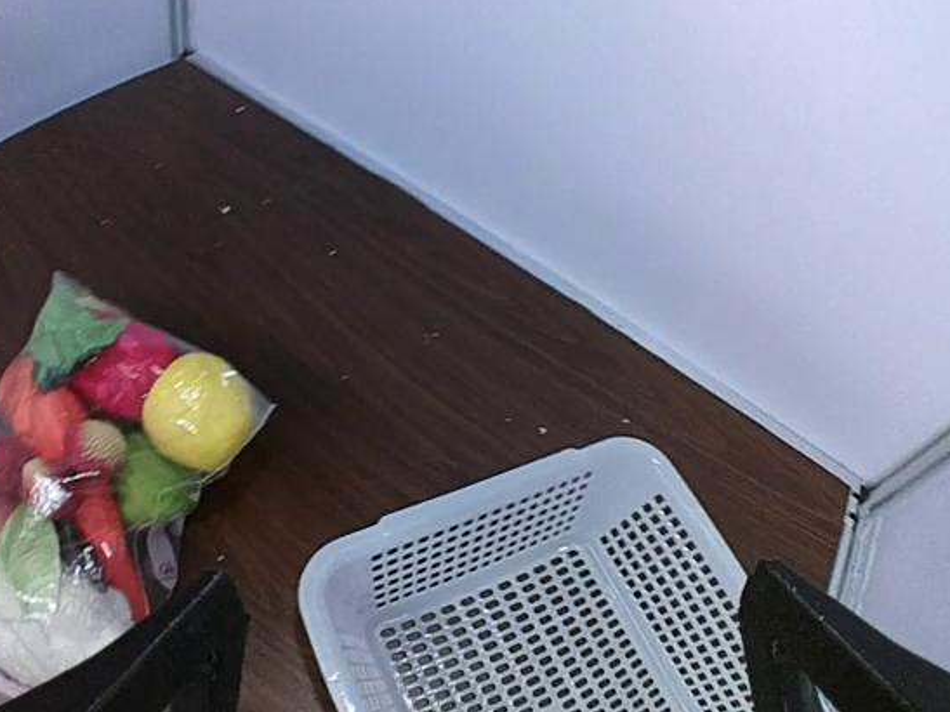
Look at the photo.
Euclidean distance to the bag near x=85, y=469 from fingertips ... 30 centimetres
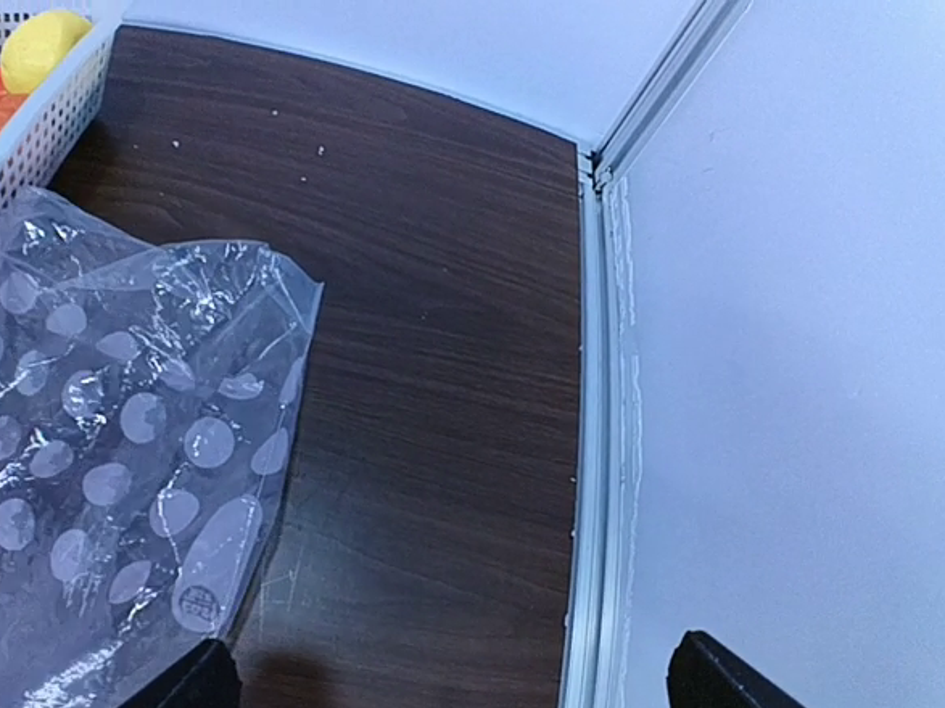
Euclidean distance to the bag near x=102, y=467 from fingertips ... 22 centimetres
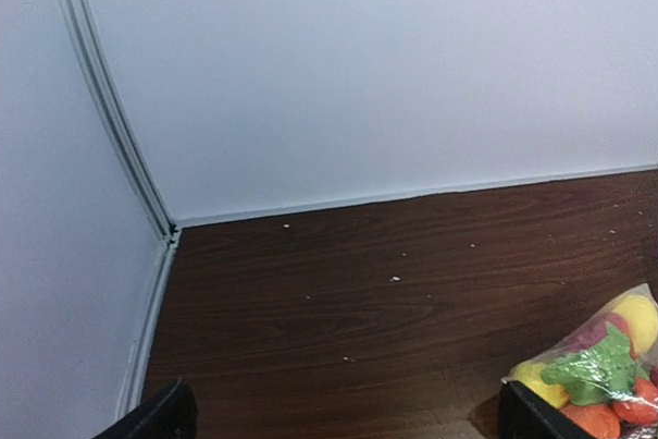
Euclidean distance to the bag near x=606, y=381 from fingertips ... 28 centimetres
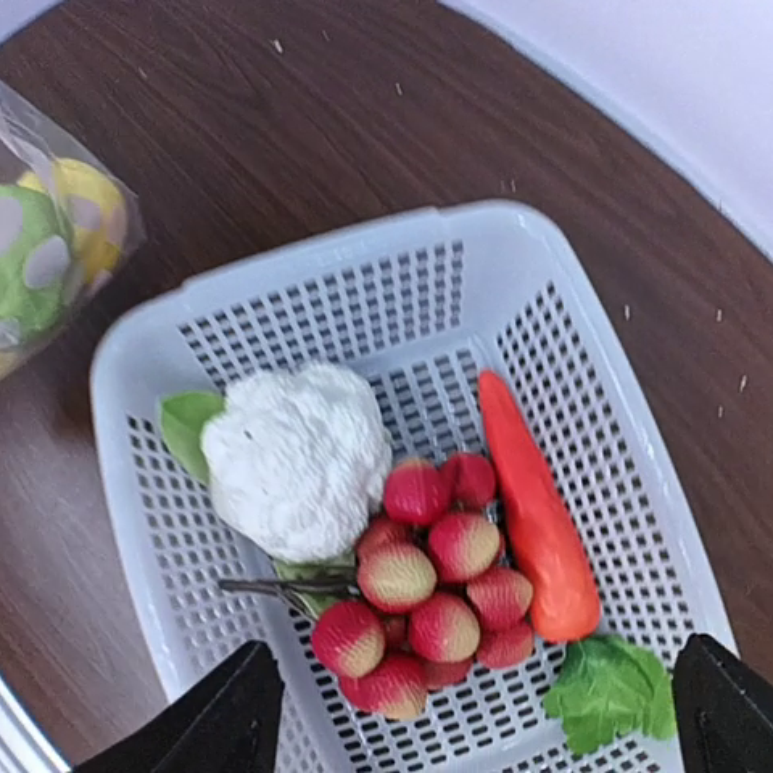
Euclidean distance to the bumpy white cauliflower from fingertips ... 19 centimetres
